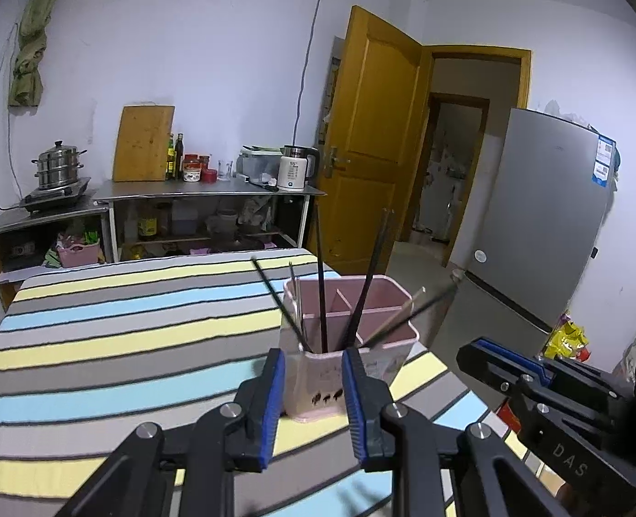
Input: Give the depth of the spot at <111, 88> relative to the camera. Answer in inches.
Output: 40.0 inches
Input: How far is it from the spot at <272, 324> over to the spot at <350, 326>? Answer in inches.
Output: 7.3 inches
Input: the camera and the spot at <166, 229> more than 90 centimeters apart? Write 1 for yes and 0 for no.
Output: 1
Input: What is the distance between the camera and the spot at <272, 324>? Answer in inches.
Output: 17.8 inches
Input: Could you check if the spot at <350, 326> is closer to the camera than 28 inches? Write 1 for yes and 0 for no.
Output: 1
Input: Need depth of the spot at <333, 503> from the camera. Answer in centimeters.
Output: 19.6 centimeters
